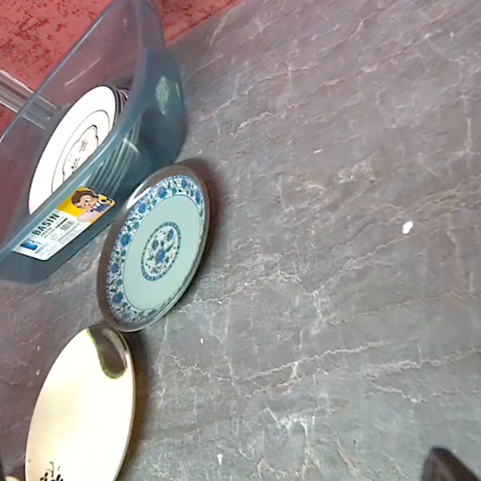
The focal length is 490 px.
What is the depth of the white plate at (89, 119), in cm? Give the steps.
True span ≈ 17.0 cm
Opposite edges: (29, 193), (114, 89)
Span in the image = √((114 − 29)² + (193 − 89)²) = 134 px
Distance = focal length × true span ÷ span in the image = 490 × 17.0 ÷ 134 = 62.2 cm
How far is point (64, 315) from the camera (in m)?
0.54
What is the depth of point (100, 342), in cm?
45.0
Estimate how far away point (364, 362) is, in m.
0.28
